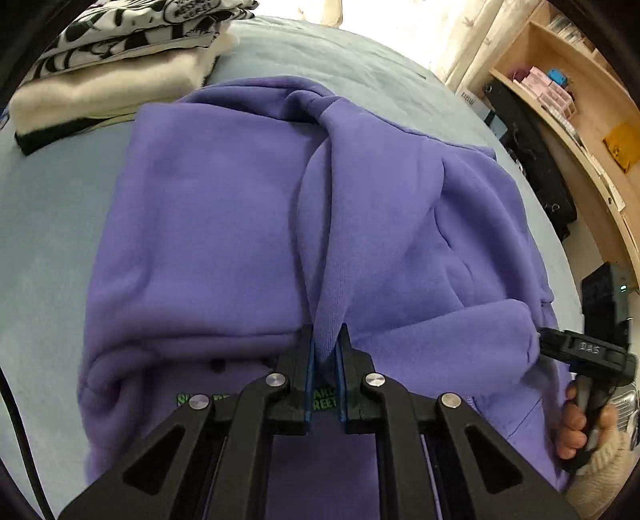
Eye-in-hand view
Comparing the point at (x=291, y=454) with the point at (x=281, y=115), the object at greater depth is the point at (x=281, y=115).
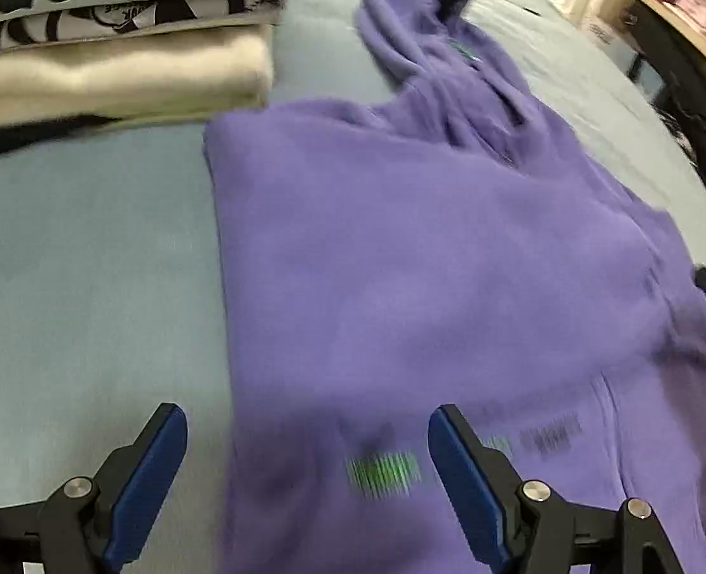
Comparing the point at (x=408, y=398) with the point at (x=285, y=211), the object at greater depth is the point at (x=285, y=211).
